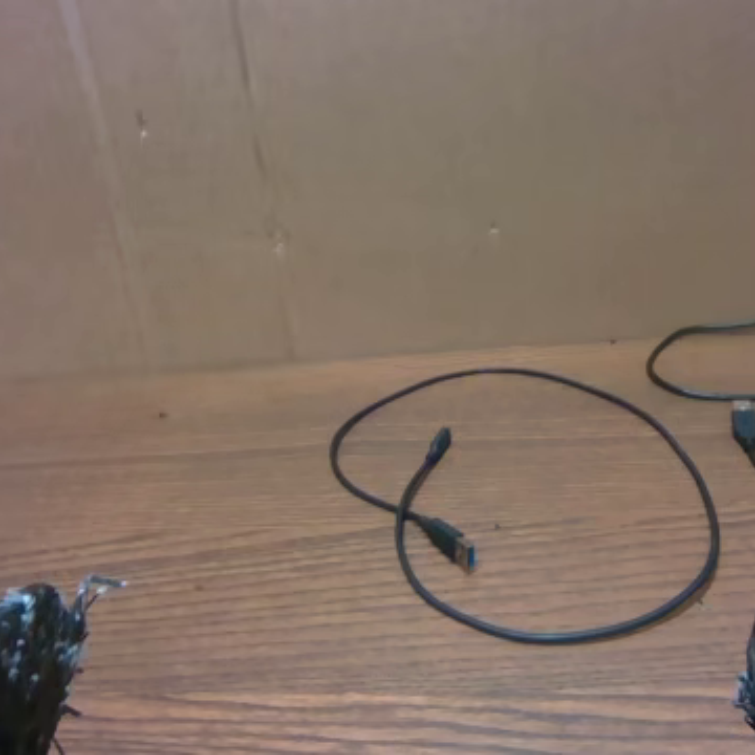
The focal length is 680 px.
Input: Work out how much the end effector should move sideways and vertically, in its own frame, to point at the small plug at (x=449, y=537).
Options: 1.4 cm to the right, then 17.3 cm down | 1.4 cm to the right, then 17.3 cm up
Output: 1.4 cm to the right, then 17.3 cm down
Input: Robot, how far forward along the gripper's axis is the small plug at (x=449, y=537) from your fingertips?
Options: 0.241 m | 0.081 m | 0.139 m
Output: 0.241 m
